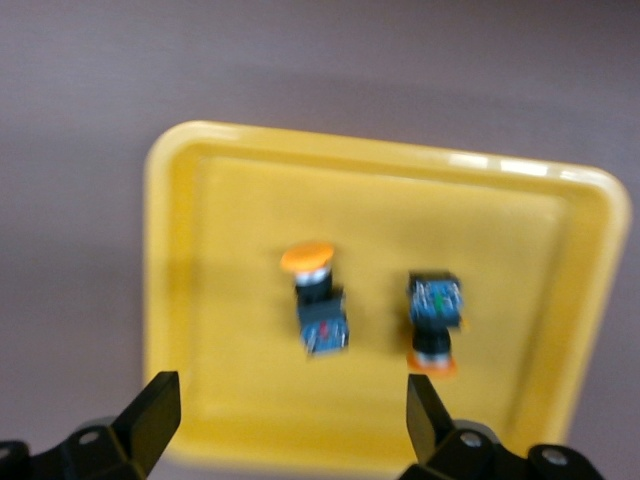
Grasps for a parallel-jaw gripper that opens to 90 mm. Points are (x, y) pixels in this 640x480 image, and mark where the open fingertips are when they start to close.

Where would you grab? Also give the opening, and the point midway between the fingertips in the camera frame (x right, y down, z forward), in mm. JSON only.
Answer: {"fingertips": [[392, 319], [464, 320]], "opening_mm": 59, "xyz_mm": [85, 63, 309]}

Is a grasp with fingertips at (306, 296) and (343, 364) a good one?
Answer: No

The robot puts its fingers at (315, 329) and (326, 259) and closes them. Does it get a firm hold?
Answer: No

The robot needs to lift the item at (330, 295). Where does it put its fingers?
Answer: [[284, 302], [357, 287]]

